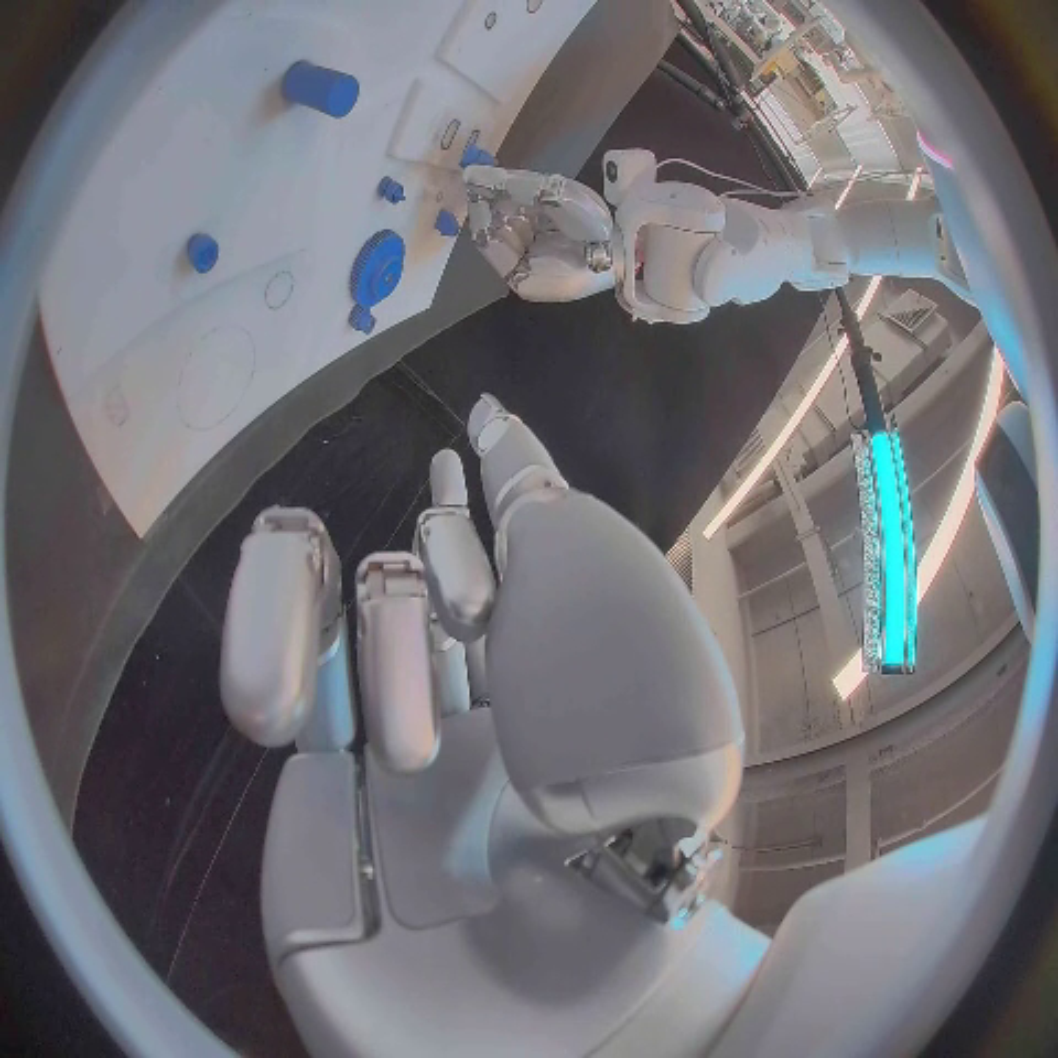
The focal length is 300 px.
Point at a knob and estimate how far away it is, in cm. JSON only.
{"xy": [378, 270], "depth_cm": 19.9}
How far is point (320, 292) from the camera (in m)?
0.176
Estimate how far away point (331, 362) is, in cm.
25.1
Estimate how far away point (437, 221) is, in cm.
24.4
